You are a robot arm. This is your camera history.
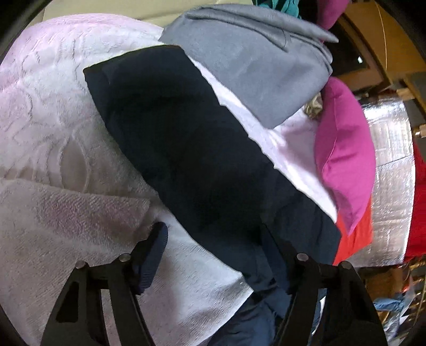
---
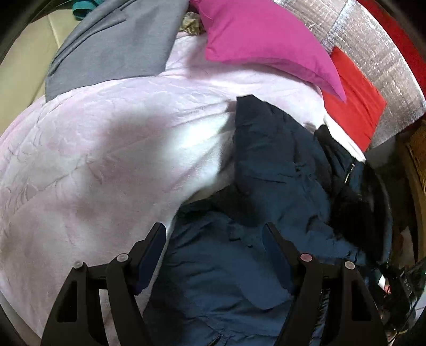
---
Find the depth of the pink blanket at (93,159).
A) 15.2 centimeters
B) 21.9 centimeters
A

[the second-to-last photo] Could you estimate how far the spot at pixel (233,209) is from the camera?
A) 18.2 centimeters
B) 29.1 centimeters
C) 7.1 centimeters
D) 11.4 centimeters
D

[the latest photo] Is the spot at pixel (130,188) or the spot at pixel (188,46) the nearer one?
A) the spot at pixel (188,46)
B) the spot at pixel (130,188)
B

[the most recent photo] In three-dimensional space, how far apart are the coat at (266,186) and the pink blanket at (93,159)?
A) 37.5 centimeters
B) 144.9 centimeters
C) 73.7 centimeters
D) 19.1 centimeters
D

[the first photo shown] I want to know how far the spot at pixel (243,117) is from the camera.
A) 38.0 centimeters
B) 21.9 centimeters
B

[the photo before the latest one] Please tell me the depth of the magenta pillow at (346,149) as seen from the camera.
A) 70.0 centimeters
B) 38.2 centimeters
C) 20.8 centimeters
C

